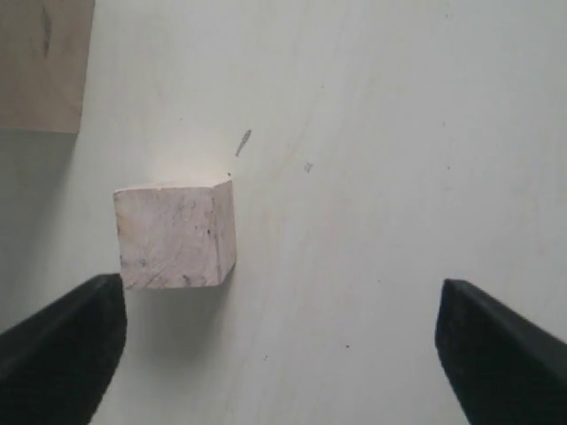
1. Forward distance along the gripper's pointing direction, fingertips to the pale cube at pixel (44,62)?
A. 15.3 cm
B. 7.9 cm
B
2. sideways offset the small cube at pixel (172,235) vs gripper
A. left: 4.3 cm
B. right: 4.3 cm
A
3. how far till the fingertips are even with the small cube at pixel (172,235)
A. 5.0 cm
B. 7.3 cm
A
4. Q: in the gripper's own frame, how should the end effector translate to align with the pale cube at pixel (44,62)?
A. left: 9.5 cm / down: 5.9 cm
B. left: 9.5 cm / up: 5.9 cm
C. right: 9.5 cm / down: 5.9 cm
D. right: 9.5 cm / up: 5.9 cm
B
